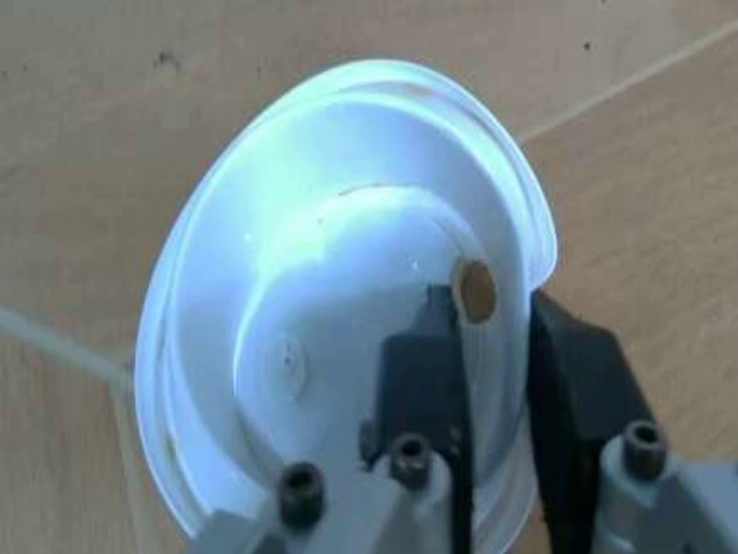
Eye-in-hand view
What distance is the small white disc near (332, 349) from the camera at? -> Approximately 14.0 centimetres.
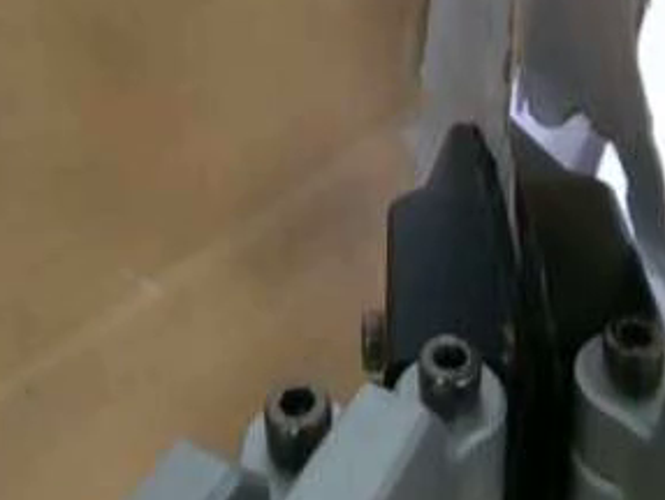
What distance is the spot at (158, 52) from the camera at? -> Approximately 23.7 centimetres.
